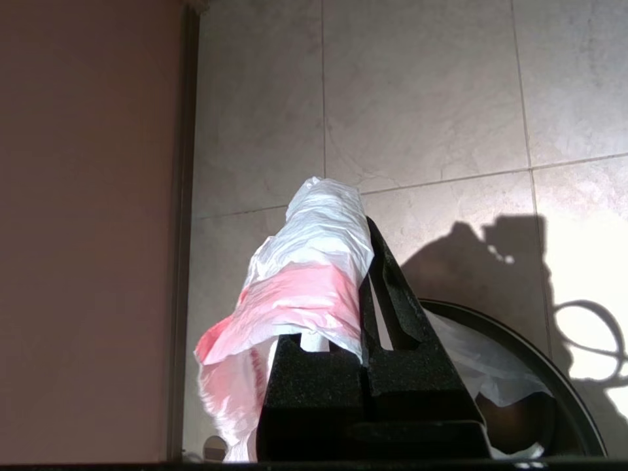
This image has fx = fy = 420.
the depth at point (178, 421)?
[A] 27.8 centimetres
[B] 75.1 centimetres
[C] 45.7 centimetres

B

For this image, determine the depth of point (167, 300).
[A] 402.7 centimetres
[B] 229.9 centimetres
[C] 131.3 centimetres
[D] 74.9 centimetres

D

Point (220, 169) — depth?
[A] 17.6 centimetres
[B] 37.0 centimetres
[C] 8.4 centimetres
[D] 77.9 centimetres

D

Has point (352, 152) got more than 34 centimetres of space between it and the camera?
[A] No
[B] Yes

B

how far away is point (167, 300) from point (22, 152)
[A] 71.2 centimetres
[B] 32.9 centimetres

B

Does point (238, 235) lie farther from the camera than point (22, 152)?
[A] No
[B] Yes

B

Point (220, 169) and point (110, 192): distance?
[A] 11.7 centimetres
[B] 6.9 centimetres
[C] 19.9 centimetres

C

